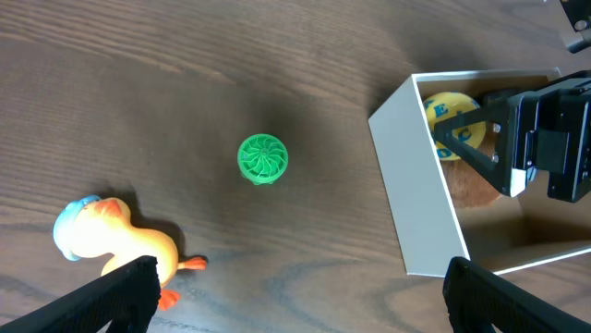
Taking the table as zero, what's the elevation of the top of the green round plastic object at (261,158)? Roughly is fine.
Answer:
3 centimeters
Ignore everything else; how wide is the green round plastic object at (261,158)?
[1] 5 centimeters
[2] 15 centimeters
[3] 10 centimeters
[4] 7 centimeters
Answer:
[1] 5 centimeters
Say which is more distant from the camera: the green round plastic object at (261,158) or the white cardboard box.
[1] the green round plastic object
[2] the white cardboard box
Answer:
[2] the white cardboard box
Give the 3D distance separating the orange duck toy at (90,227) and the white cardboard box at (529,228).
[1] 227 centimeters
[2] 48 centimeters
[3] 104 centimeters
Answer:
[2] 48 centimeters
